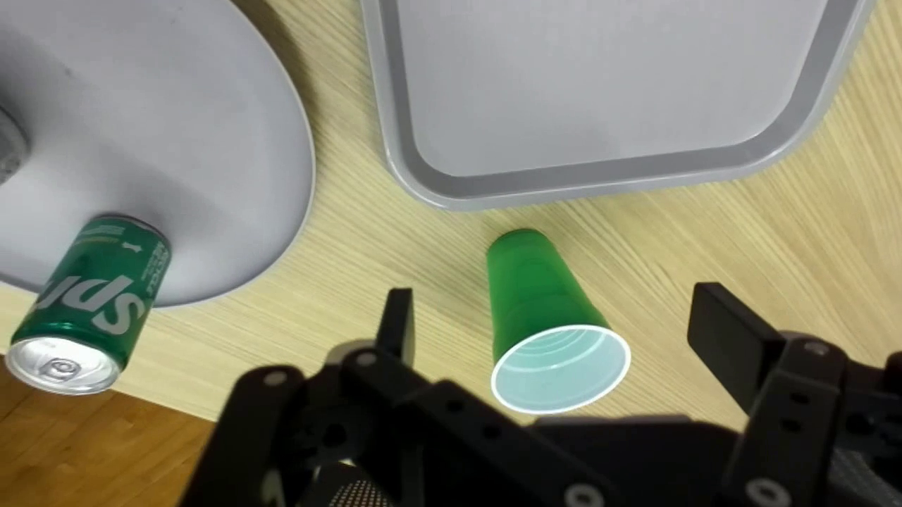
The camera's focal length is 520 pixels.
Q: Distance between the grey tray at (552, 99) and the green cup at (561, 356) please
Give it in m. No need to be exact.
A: Approximately 0.18 meters.
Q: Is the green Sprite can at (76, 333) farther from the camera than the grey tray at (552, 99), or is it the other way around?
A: The grey tray is farther.
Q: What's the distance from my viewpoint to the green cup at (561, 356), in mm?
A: Roughly 362 millimeters.
